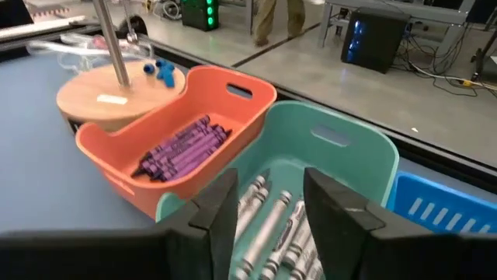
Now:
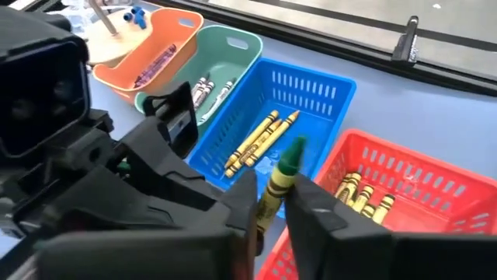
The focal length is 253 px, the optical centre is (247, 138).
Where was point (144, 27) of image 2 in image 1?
[170, 85]
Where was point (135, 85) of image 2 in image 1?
[141, 169]
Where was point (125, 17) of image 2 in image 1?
[145, 68]
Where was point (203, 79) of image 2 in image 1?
[261, 179]
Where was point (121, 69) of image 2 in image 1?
[124, 137]
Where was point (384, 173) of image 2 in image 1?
out of view
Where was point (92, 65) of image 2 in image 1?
[79, 123]
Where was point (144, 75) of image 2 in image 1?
[159, 153]
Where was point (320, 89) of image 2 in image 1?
out of view
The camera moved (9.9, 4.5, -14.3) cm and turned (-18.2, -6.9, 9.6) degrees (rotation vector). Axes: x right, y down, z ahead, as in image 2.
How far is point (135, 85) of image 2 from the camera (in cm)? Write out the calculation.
Same point in image 1: (141, 169)
Lens distortion: small
Corrected for the turn = (141, 169) rotated by (18.2, 6.9, -9.6) degrees = (175, 103)
Parallax in x = 175 - 135 = 40 px
Pixels from centre = 175 - 247 = -72 px
Depth = (focal length * move right - pixels from centre * move ahead) / parallax = (253 * 9.9 - (-72) * (-14.3)) / 40 = (2504.7 - 1029.6) / 40 = 1475.1 / 40 = 36.9 cm
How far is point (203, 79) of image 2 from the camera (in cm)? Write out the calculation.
Same point in image 1: (261, 179)
Lens distortion: small
Corrected for the turn = (261, 179) rotated by (18.2, 6.9, -9.6) degrees = (292, 93)
Parallax in x = 292 - 203 = 89 px
Pixels from centre = 292 - 247 = 45 px
Depth = (focal length * move right - pixels from centre * move ahead) / parallax = (253 * 9.9 - 45 * (-14.3)) / 89 = (2504.7 - (-643.5)) / 89 = 3148.2 / 89 = 35.4 cm
